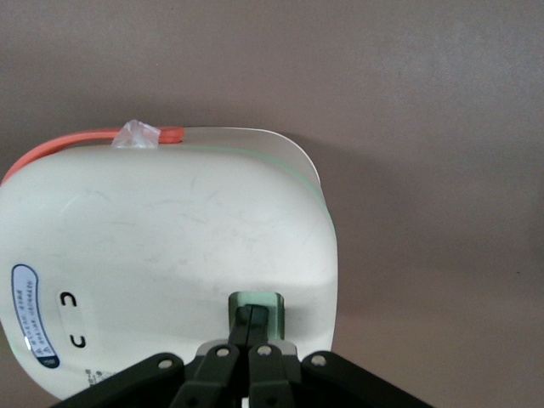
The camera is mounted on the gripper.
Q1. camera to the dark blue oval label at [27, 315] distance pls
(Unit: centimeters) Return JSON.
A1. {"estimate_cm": 16.4}

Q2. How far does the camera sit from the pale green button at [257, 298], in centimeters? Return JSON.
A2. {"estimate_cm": 14.9}

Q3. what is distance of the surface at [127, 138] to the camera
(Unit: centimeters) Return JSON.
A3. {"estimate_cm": 15.6}

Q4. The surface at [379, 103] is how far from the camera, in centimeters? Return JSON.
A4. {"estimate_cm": 28.8}

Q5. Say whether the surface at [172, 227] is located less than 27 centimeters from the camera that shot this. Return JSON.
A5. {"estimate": true}

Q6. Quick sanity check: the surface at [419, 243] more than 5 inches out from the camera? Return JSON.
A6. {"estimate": true}

